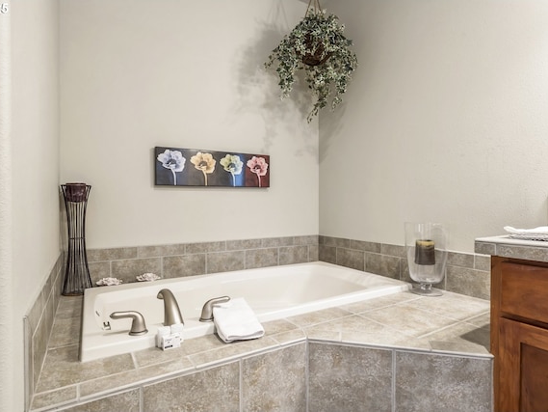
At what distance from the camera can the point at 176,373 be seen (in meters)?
1.13

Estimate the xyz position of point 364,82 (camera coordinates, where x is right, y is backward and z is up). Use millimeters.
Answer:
(697, -2634, 950)

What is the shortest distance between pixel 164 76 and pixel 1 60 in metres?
1.71

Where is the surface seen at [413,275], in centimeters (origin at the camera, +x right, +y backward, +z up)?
(86, -211, -43)

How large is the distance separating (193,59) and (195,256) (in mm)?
1423

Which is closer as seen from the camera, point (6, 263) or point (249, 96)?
point (6, 263)

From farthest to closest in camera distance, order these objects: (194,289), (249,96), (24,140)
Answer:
1. (249,96)
2. (194,289)
3. (24,140)

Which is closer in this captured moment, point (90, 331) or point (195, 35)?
point (90, 331)

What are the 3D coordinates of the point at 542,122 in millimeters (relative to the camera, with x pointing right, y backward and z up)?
(1335, -1703, 416)

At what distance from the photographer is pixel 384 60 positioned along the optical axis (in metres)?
2.49

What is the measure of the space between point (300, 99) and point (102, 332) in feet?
7.61

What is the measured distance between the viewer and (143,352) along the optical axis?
1271 mm

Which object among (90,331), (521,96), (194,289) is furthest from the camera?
(194,289)

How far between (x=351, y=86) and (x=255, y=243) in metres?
1.48

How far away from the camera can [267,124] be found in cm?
281

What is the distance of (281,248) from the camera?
2.88m

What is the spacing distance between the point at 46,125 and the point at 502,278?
6.41 feet

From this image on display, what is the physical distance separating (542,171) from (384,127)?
103 centimetres

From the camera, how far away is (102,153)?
219 cm

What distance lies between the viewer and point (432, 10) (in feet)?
7.11

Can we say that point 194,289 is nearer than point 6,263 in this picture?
No

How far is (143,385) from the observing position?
1.07m

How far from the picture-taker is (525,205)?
5.79 feet
